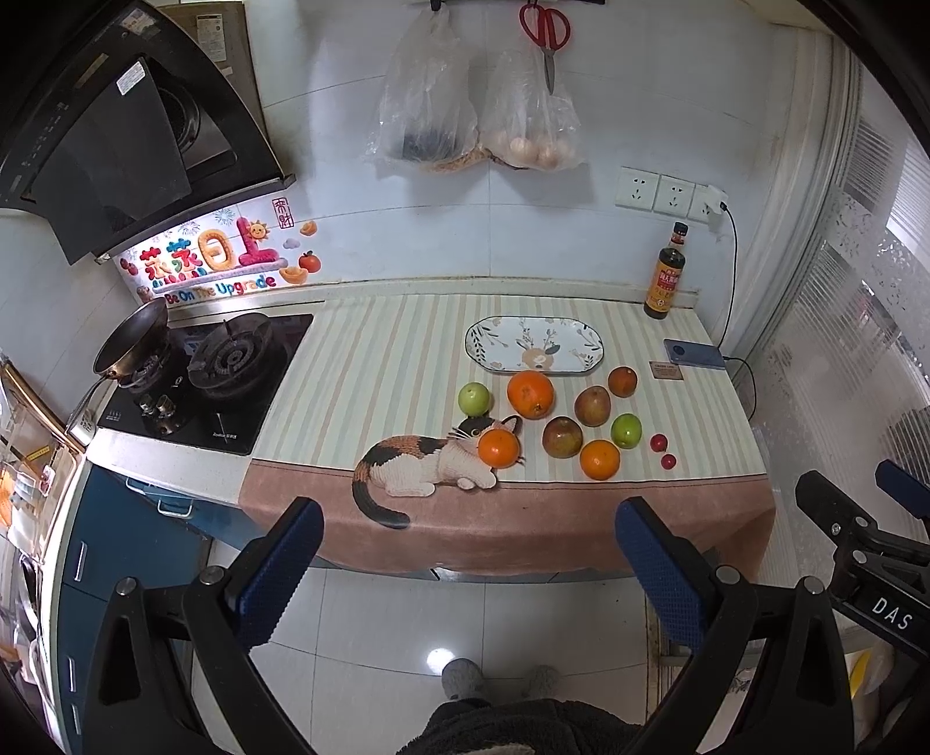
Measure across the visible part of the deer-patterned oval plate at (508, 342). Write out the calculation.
True size ≈ 27.8 cm
Edge pixels: (465, 343), (602, 346)
Apparent size = sqrt((602 - 465)^2 + (346 - 343)^2) = 137 px
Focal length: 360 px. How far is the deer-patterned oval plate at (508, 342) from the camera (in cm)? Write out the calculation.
Distance from the camera = focal length * true size / apparent size = 360 * 27.8 / 137 = 73.1 cm
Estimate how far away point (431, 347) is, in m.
0.726
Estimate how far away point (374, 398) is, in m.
0.648
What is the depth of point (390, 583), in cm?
111.0
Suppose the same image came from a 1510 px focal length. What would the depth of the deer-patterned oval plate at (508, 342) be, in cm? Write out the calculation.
Distance from the camera = focal length * true size / apparent size = 1510 * 27.8 / 137 = 306.4 cm
